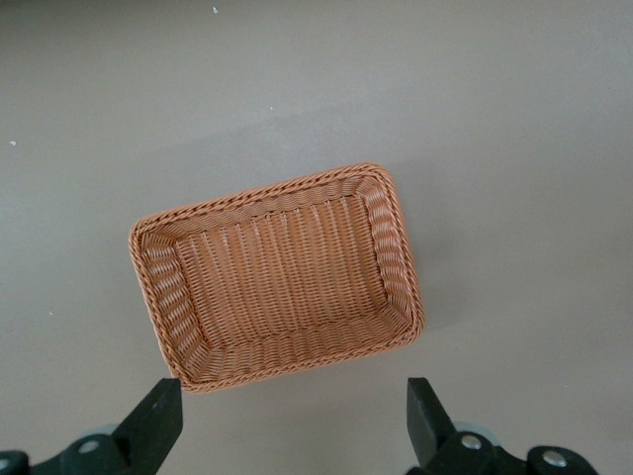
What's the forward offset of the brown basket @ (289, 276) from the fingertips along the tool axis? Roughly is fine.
38 cm

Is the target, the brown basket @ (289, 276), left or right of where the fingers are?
left

